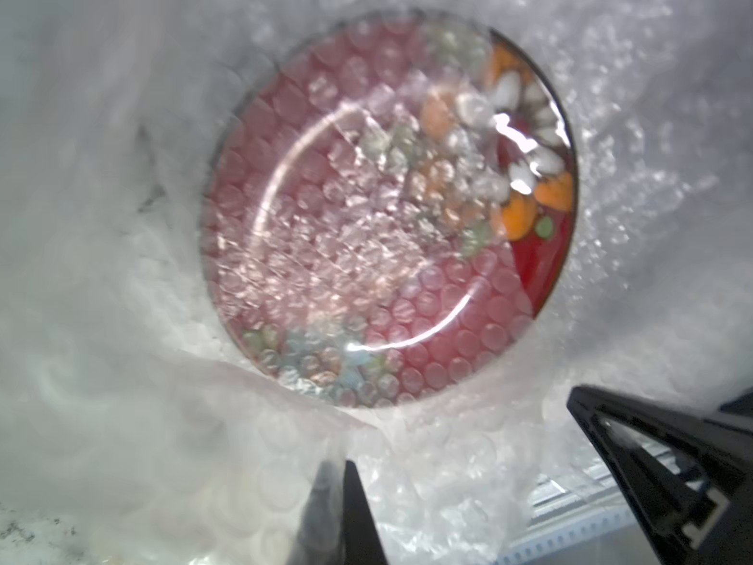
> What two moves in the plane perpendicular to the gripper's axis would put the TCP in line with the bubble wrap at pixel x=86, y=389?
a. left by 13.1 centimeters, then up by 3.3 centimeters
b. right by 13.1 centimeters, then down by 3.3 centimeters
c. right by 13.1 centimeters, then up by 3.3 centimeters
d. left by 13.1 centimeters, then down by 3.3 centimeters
d
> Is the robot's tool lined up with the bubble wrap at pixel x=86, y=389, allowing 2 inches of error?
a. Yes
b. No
b
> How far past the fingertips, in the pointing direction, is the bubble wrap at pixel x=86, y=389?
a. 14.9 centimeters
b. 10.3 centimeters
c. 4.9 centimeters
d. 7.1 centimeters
d
